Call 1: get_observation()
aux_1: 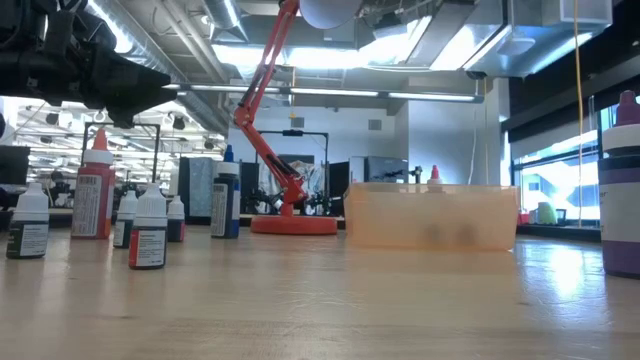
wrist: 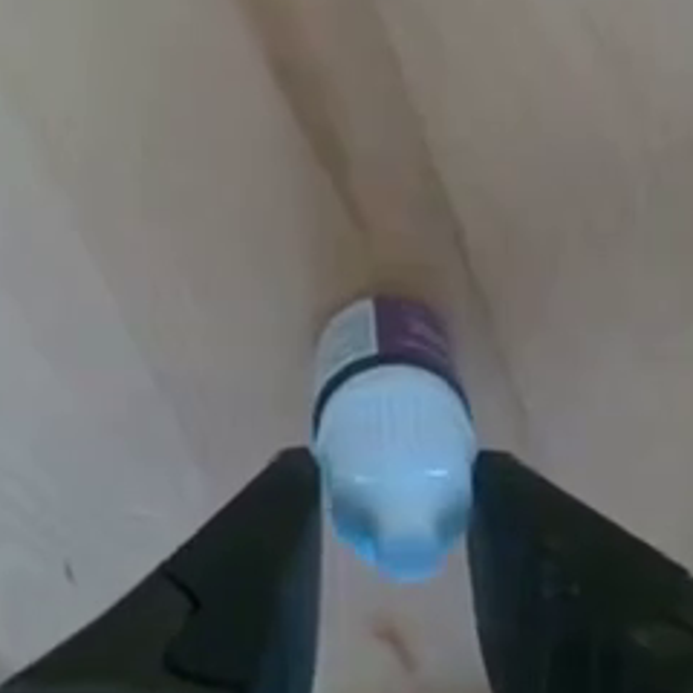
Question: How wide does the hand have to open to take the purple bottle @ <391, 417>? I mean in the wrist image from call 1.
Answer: 0.017 m.

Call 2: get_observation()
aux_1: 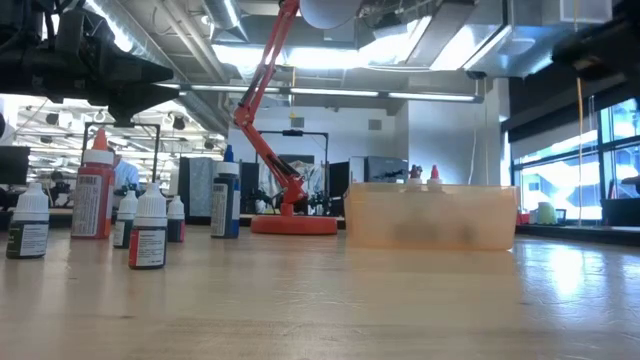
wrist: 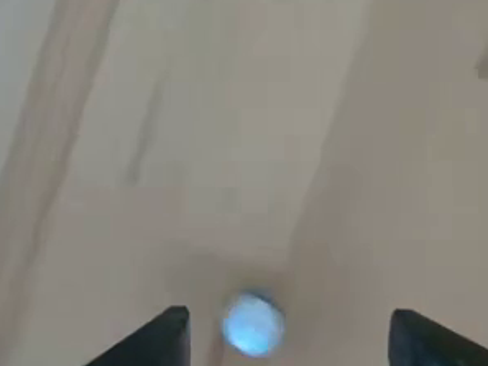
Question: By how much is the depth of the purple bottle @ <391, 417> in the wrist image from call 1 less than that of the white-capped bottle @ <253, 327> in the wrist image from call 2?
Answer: 0.073 m.

